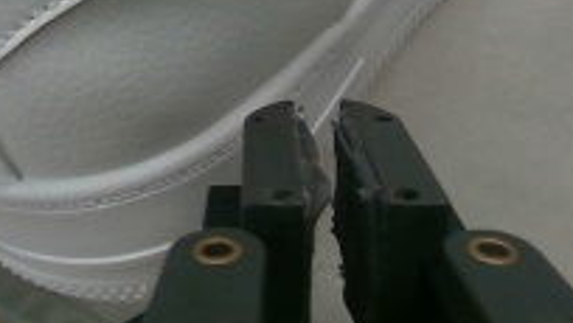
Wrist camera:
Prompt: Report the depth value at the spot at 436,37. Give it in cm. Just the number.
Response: 19

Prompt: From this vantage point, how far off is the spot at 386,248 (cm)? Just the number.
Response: 8

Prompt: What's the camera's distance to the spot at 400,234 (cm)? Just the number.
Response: 8

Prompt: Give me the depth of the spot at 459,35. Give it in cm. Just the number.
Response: 18

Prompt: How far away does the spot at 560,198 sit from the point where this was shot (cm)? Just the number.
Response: 15

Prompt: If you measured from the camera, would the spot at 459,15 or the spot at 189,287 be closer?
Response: spot at 189,287

